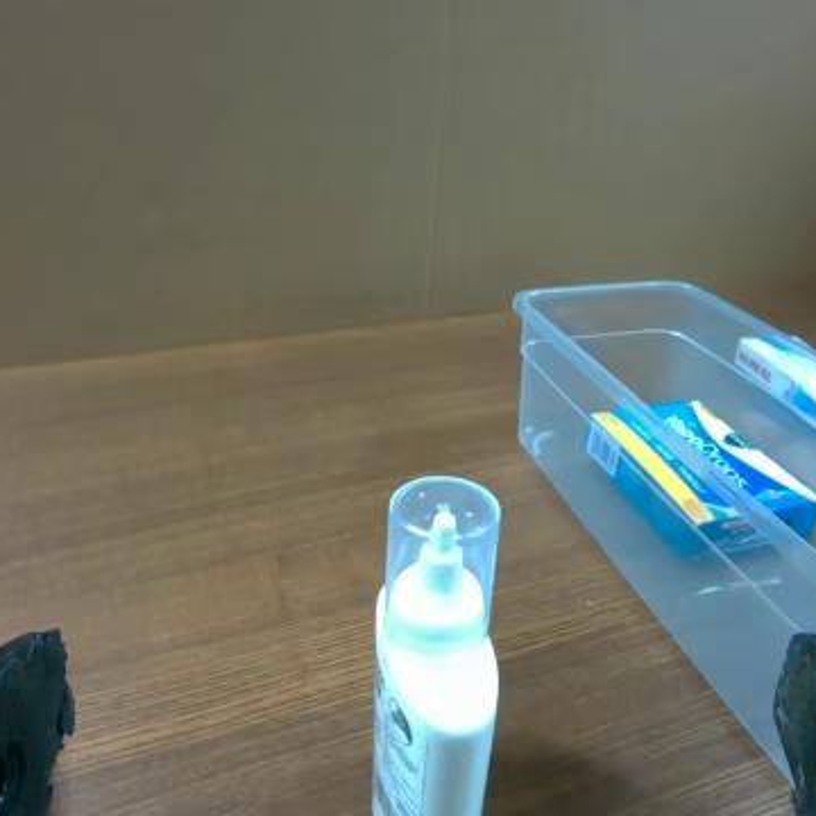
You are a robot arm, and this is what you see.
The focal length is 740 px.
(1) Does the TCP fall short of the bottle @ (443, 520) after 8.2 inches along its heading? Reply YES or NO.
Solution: NO
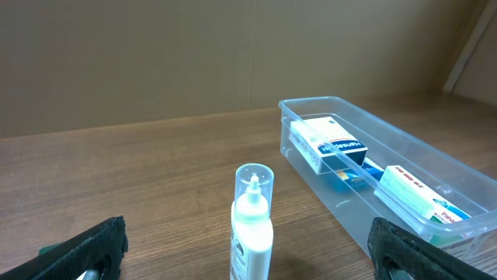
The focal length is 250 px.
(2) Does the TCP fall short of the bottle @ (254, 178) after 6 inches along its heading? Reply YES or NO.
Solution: NO
